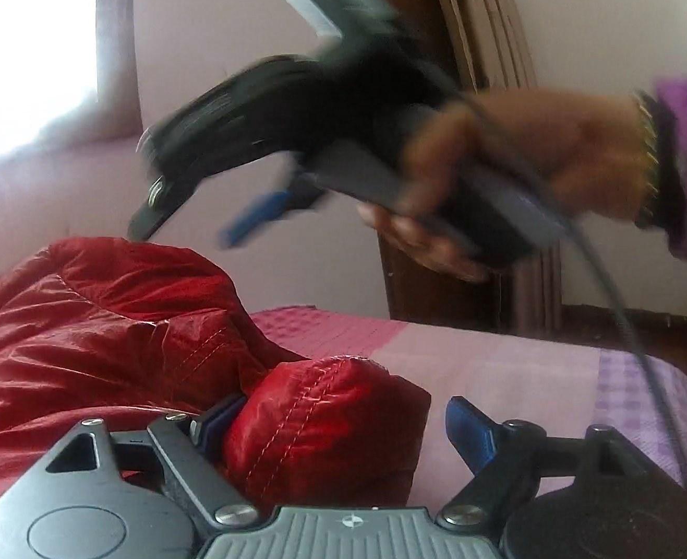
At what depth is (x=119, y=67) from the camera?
0.483m

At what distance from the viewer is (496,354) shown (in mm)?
405

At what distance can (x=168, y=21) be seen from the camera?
514 mm

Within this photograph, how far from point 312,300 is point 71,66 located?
2.088 feet

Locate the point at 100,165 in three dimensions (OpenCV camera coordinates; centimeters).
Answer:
(-35.5, -17.2, 47.3)

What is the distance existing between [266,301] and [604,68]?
1255 mm

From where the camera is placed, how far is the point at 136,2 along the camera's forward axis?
46.4cm

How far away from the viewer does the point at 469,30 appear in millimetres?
1000

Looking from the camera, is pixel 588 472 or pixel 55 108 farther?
pixel 55 108

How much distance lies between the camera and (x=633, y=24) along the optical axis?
31.69 inches

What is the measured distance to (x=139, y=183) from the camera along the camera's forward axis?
51.9cm

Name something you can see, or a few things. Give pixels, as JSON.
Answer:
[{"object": "red jacket", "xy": [96, 348]}]

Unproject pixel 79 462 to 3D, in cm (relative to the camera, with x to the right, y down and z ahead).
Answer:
(-6.5, 4.3, 7.0)

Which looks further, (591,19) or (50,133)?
(591,19)

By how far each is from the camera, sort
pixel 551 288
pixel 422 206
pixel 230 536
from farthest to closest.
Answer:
pixel 551 288 → pixel 422 206 → pixel 230 536

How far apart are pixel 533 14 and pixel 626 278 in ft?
3.279

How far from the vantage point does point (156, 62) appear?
0.518 m

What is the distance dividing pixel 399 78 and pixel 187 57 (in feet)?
1.910
